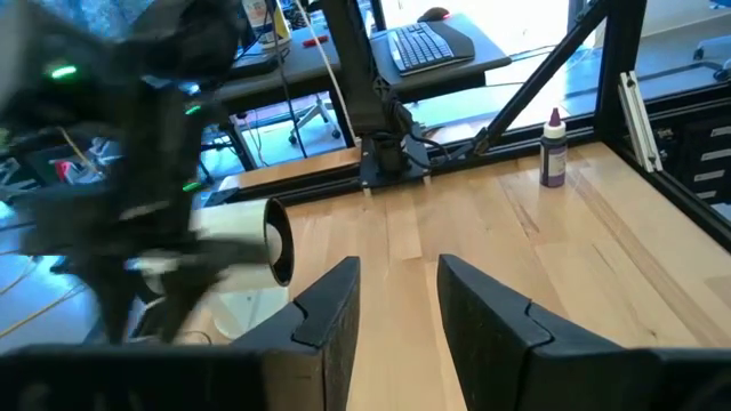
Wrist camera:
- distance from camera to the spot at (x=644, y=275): 40.6 cm
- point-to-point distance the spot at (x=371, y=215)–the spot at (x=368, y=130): 13.7 cm
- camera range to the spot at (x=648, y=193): 49.9 cm
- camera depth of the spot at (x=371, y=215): 61.2 cm
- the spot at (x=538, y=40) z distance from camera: 321.4 cm
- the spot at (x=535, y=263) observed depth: 45.7 cm
